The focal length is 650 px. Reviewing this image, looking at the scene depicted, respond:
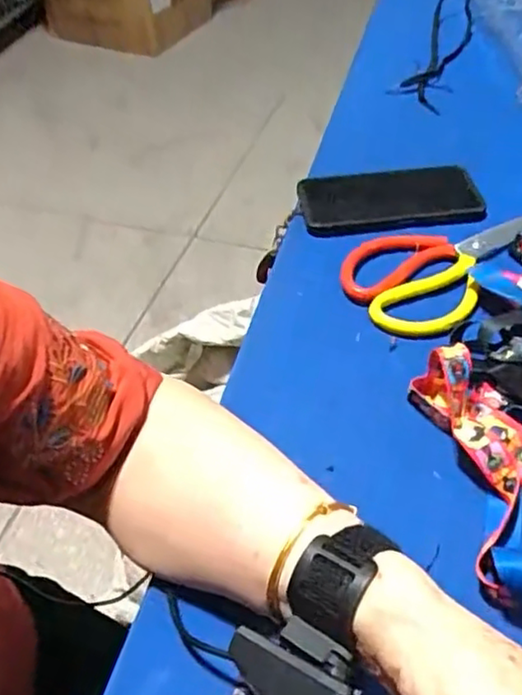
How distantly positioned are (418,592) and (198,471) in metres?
0.14

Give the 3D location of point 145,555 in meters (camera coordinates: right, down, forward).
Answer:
(-0.064, 0.116, 0.363)

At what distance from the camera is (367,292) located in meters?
0.52

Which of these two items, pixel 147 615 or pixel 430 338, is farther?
pixel 430 338

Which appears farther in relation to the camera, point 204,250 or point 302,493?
point 204,250

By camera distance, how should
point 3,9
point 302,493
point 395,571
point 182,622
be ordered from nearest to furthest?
point 395,571 → point 302,493 → point 182,622 → point 3,9

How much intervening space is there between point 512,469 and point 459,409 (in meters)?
0.05

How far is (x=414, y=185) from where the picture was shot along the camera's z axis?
62.6 centimetres

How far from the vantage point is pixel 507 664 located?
0.775 feet

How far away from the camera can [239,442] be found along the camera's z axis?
1.200ft

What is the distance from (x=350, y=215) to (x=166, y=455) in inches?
12.62

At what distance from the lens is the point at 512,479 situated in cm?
39.3

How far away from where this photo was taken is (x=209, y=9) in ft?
8.27

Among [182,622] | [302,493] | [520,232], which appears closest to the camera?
[302,493]

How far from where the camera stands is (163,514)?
35.2 centimetres

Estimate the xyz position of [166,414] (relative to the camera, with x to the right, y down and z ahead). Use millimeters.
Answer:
(-56, 39, 385)

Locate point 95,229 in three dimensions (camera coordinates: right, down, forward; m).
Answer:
(-0.470, -0.336, 1.854)

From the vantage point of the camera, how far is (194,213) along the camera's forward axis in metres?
2.10

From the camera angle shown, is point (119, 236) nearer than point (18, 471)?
No

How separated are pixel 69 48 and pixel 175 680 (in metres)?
2.69

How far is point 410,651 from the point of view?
9.82 inches

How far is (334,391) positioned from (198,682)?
0.25 metres

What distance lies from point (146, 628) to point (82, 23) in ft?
8.16
